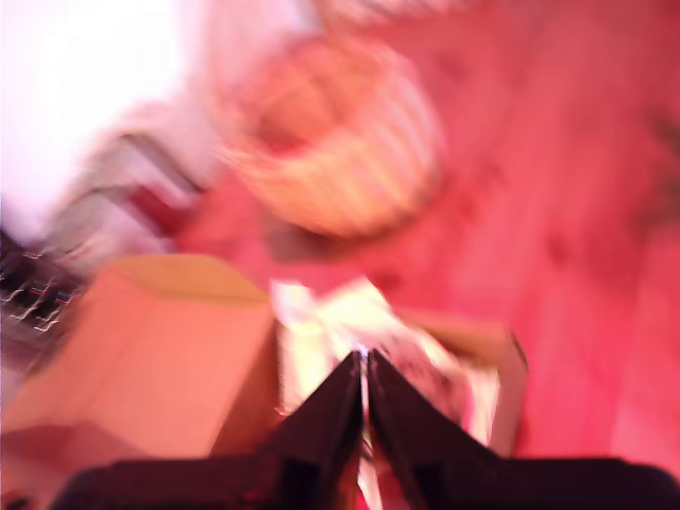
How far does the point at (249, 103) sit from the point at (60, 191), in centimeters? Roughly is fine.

30 cm

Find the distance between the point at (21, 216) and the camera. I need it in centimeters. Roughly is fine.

60 cm

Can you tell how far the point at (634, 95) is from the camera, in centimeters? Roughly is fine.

45 cm

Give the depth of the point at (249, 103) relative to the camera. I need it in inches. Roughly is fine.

20 in

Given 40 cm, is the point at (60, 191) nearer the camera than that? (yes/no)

No

